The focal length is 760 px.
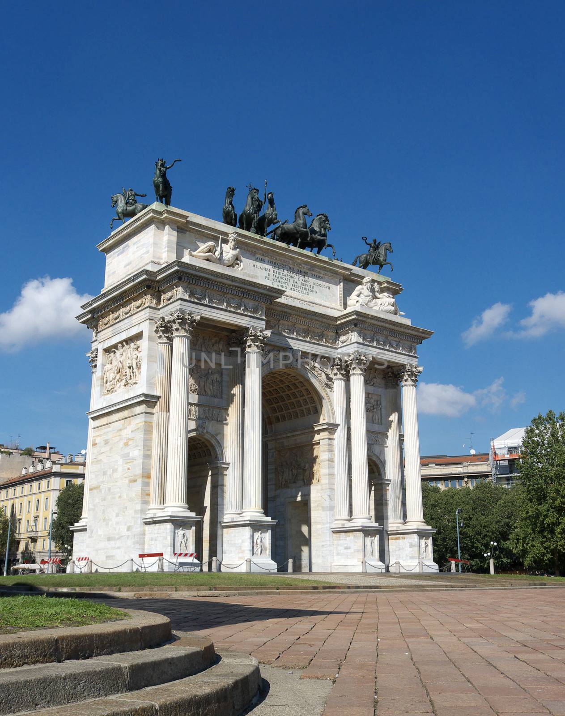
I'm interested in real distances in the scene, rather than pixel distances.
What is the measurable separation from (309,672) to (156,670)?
9.62ft

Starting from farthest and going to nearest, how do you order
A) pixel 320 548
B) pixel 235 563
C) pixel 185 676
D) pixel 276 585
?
pixel 320 548 > pixel 235 563 > pixel 276 585 > pixel 185 676

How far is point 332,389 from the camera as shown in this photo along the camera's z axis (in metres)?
45.8

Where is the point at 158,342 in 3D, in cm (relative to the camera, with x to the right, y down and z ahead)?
(-620, -77, 3800)

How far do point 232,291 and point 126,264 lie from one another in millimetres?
7227

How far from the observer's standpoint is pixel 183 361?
120 feet

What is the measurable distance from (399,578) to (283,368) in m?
13.8

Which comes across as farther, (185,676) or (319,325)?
(319,325)

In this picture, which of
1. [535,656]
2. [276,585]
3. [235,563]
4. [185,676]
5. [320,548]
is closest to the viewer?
[185,676]

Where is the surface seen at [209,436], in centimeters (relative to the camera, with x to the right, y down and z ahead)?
(-378, 402, 3912)

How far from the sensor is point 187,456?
129 ft

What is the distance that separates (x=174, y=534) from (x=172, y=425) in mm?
5057

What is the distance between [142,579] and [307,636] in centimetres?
1409

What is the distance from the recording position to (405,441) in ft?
155

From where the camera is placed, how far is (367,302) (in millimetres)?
47750

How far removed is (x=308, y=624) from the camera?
45.2 ft

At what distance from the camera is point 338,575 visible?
3588 centimetres

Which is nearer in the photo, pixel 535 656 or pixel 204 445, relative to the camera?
pixel 535 656

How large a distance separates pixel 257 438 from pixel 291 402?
892cm

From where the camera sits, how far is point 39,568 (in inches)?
2778

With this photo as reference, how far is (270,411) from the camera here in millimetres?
48625

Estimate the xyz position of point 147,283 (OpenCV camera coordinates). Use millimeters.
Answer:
(-6806, -3752, 38281)
